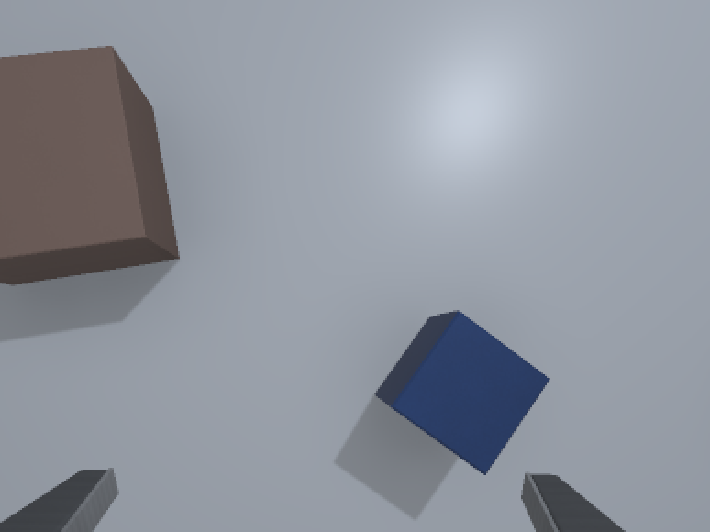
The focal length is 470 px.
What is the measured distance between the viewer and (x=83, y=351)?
0.552ft

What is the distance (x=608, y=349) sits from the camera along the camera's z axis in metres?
0.187

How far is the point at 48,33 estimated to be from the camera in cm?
18.6

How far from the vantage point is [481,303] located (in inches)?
7.30

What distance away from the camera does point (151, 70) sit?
0.616 feet

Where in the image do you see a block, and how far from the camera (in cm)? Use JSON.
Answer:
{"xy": [463, 387], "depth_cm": 14.2}

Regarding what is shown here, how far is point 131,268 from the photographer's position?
17.5cm

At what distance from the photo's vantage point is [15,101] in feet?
0.470

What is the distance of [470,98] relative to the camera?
19.9cm
